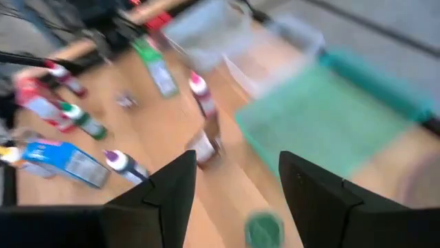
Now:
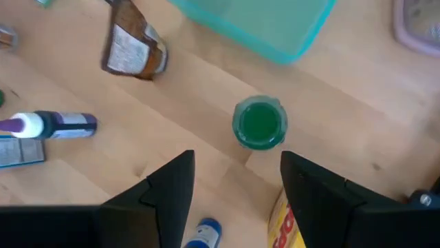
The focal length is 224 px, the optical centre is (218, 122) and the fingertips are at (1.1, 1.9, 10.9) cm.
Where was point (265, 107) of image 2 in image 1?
[270, 218]
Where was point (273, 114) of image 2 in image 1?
[276, 227]
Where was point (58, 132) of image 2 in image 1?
[129, 173]
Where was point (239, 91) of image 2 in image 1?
[258, 203]
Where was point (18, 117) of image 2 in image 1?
[116, 152]
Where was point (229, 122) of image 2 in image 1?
[242, 225]
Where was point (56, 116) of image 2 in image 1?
[134, 162]
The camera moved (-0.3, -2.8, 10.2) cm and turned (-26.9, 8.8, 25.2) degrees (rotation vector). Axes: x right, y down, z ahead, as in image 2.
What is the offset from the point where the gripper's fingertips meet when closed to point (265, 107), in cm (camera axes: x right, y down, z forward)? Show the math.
Match in image 1: (270, 218)
Lens distortion: small, but the shift is too small to rely on once the turn is undone
Depth ≈ 17.8 cm
Right of the camera = (x - centre x) * depth / focal length = (265 - 218) * 17.8 / 224 = 3.7 cm
Down from the camera = (y - centre y) * depth / focal length = (107 - 122) * 17.8 / 224 = -1.2 cm
Offset = (right, down, depth) - fingertips = (3.7, -1.2, 17.8) - (1.1, 1.9, 10.9) = (2.6, -3.1, 6.9) cm
Would closing now pinch that exact spot? no
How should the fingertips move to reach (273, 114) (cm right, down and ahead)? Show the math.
Match in image 1: (276, 227)
Lens distortion: small
Corrected for the turn = (276, 227) rotated by (26.9, -8.8, -25.2) degrees = (251, 93)
Disparity in x = 251 - 273 = -22 px
Pixels from centre = 251 - 218 = 33 px
Depth = (focal length * move right - pixels from centre * move ahead) / disparity = (224 * (-0.3) - 33 * 10.2) / (-22) = (-67.2 - 336.6) / (-22) = -403.8 / (-22) = 18.4 cm
Right of the camera = (x - centre x) * depth / focal length = (273 - 218) * 18.4 / 224 = 4.5 cm
Down from the camera = (y - centre y) * depth / focal length = (114 - 122) * 18.4 / 224 = -0.7 cm
Offset = (right, down, depth) - fingertips = (4.5, -0.7, 18.4) - (1.1, 1.9, 10.9) = (3.4, -2.6, 7.5) cm
Would closing now pinch that exact spot? no
